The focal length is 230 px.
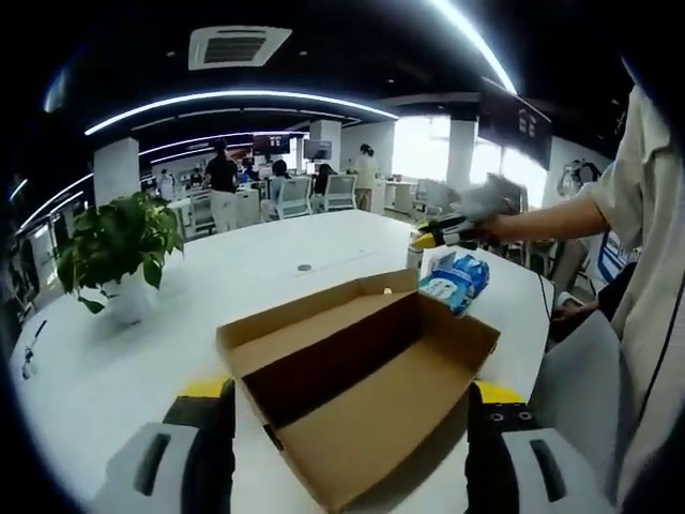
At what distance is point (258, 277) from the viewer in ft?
1.817

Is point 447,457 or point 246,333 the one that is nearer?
point 447,457

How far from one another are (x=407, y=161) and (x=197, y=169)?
5.296m

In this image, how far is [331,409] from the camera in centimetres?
25.2

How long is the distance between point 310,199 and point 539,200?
3.626 metres

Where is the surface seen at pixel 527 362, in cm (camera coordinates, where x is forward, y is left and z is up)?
(30.6, -32.5, -15.7)

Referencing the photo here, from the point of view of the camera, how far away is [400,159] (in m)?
4.582

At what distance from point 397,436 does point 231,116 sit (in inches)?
237.22

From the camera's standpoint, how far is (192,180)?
4.164 m

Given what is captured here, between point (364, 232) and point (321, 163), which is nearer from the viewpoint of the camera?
point (364, 232)

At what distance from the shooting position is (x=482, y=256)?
2.554ft

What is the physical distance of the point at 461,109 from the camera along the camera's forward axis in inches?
121.88

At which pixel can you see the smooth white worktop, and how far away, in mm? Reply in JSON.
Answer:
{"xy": [258, 268], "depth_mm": 604}

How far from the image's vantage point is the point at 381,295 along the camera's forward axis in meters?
0.416

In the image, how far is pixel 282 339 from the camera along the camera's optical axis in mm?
294

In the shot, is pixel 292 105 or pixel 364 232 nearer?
pixel 364 232

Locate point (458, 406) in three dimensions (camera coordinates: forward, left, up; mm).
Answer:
(252, -147, -177)

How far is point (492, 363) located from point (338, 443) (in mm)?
284
